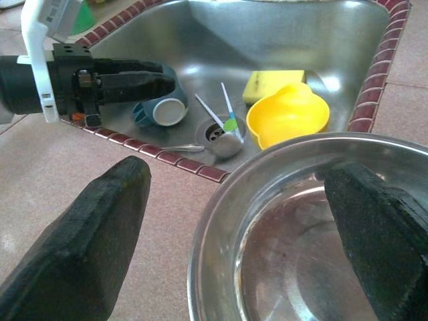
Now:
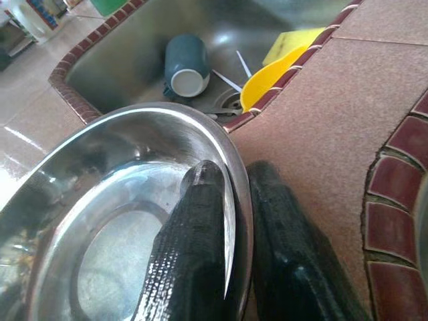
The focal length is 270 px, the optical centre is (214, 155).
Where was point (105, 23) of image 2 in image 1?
[75, 46]
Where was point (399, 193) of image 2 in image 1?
out of view
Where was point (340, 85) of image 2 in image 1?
[422, 117]
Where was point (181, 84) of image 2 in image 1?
[163, 113]
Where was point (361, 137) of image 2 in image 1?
out of view
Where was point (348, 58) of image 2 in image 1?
[413, 98]
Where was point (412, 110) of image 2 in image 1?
out of view
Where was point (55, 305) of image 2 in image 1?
out of view
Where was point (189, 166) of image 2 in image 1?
hidden
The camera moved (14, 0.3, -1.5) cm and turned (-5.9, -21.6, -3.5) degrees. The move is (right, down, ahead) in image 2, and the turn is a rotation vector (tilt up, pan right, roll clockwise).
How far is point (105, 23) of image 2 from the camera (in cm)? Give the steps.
Same point in image 1: (75, 46)
Lens distortion: small
With the camera's turn undone = (75, 46) rotated by (5.9, 21.6, 3.5) degrees = (191, 21)
Shift in x = 191 - 105 = 86 px
Pixels from centre = 191 - 214 = -23 px
Depth = (focal length × move right - pixels from centre × move ahead) / shift = (270 × 14 - (-23) × (-1.5)) / 86 = (3780 - 34.5) / 86 = 3745.5 / 86 = 43.6 cm
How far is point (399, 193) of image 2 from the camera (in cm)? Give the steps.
Same point in image 1: out of view, so can't triangulate
Depth ≈ 9.1 cm
